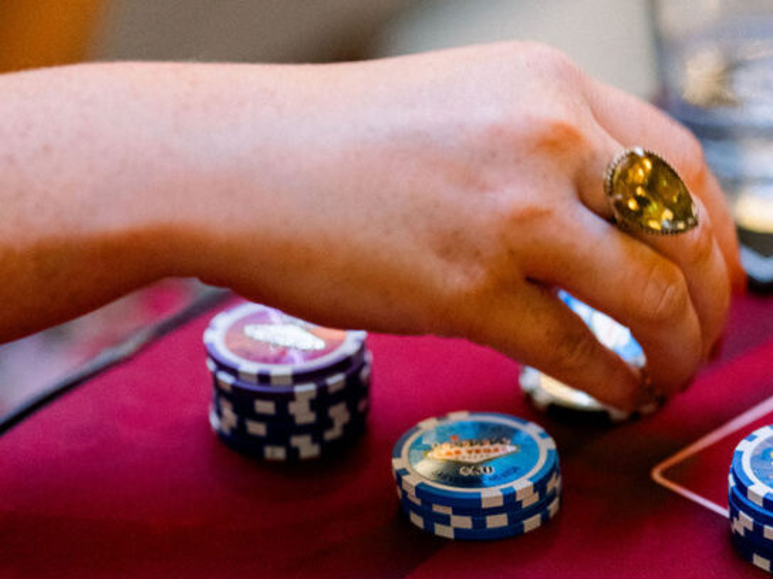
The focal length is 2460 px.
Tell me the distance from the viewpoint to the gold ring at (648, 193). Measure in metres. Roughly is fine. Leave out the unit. 0.58
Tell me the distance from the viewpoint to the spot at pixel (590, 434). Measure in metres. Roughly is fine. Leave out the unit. 0.62
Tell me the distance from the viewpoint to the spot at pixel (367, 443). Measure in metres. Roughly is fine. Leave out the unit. 0.61
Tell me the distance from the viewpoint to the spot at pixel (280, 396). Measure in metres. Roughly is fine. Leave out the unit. 0.59
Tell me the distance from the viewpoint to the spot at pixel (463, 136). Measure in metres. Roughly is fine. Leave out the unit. 0.56
